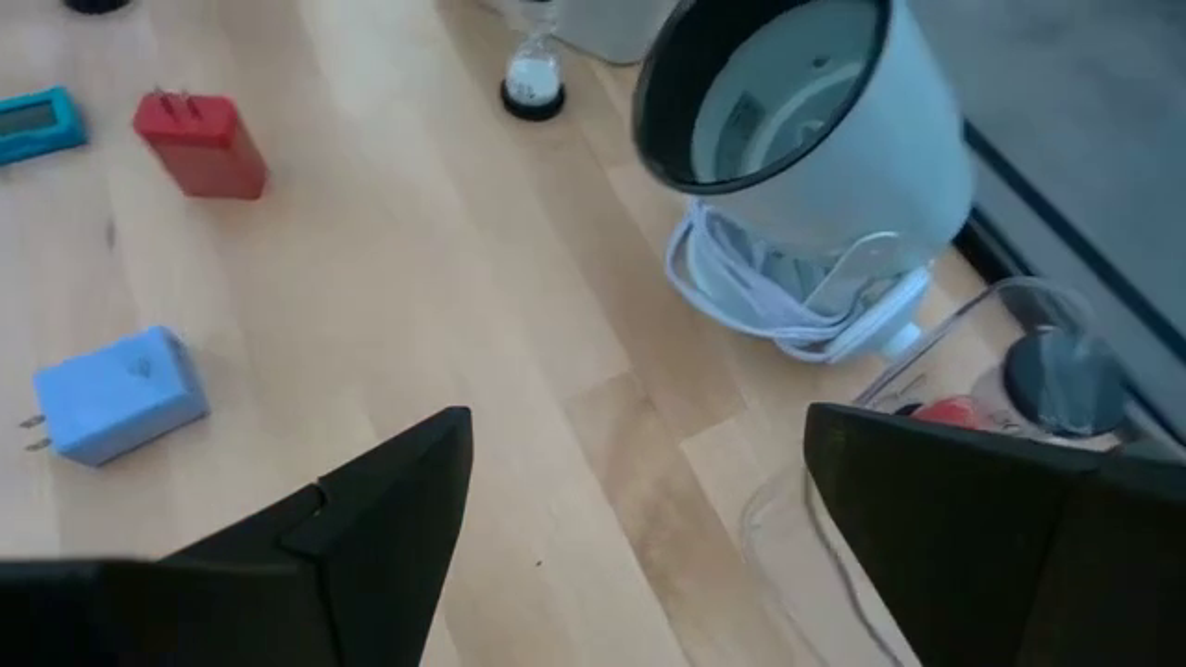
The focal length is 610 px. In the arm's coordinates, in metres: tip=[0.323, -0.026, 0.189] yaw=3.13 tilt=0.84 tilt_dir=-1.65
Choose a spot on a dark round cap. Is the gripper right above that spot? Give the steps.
Dark round cap: at (1060, 371)
Where the gripper would land: (577, 566)
Offset right in the image ≈ 0.190 m
Offset up in the image ≈ 0.065 m
Image right, in the arm's axes = (cos(yaw), sin(yaw)) = (cos(3.13), sin(3.13)) = (-1.000, 0.012)
Image up, in the arm's axes = (-sin(yaw), cos(yaw)) = (-0.012, -1.000)
Move = offset right * image right + offset up * image up = 0.190 * (-1.000, 0.012) + 0.065 * (-0.012, -1.000) = (-0.191, -0.063) m
Goal = tip + move = (0.323, -0.026) + (-0.191, -0.063) = (0.132, -0.089) m
Distance to move = sqrt((-0.191)^2 + (-0.063)^2) = 0.201 m
Lined up (within 0.02 m)? 0.201 >= 0.02, so no
